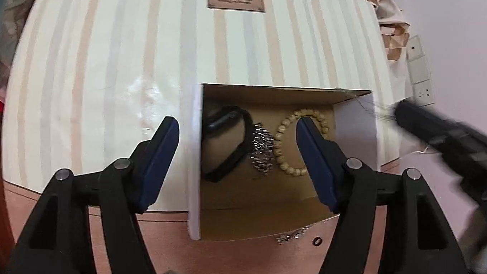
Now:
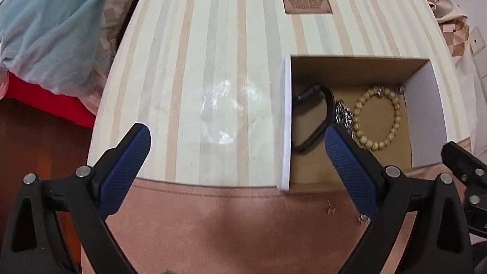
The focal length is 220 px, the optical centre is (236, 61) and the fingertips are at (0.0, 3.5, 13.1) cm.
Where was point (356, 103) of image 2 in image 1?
[279, 126]
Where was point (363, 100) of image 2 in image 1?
[288, 122]
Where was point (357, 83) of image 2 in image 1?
[282, 103]
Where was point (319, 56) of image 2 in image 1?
[238, 83]
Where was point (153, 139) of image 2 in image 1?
[57, 154]
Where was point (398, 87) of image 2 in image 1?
[329, 108]
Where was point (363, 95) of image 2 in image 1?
[288, 117]
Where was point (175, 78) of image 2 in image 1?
[75, 77]
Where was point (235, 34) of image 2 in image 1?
[144, 27]
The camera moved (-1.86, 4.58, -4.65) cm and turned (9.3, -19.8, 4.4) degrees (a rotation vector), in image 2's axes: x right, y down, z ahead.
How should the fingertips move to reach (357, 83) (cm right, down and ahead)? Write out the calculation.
Same point in image 1: (282, 103)
Lens distortion: large, but it mostly cancels out here
Without the rotation = (282, 103) rotated by (-9.3, 19.8, -4.4) degrees = (382, 144)
Shift in y = 144 - 83 = 61 px
Pixels from centre = 144 - 61 = 83 px
Depth = (focal length × move down - pixels from centre × move ahead) / shift = (220 × 4.58 - 83 × (-4.65)) / 61 = (1007.6 - (-385.95)) / 61 = 1393.55 / 61 = 22.8 cm
Right of the camera ≈ 14.1 cm
Down from the camera ≈ 2.6 cm
From the fingertips = (right, down, depth) - fingertips = (14.1, 2.6, 22.8) - (0.0, 3.5, 13.1) = (14.1, -0.9, 9.7) cm
Is that point where the fingertips would close? no
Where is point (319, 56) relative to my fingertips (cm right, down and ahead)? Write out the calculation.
Same point in image 1: (238, 83)
Lens distortion: small
Without the rotation = (238, 83) rotated by (-9.3, 19.8, -4.4) degrees = (322, 120)
Shift in y = 120 - 56 = 64 px
Pixels from centre = 120 - 61 = 59 px
Depth = (focal length × move down - pixels from centre × move ahead) / shift = (220 × 4.58 - 59 × (-4.65)) / 64 = (1007.6 - (-274.35)) / 64 = 1281.95 / 64 = 20.0 cm
Right of the camera ≈ 8.0 cm
Down from the camera ≈ -0.6 cm
From the fingertips = (right, down, depth) - fingertips = (8.0, -0.6, 20.0) - (0.0, 3.5, 13.1) = (8.0, -4.1, 6.9) cm
Is that point where the fingertips would close? no
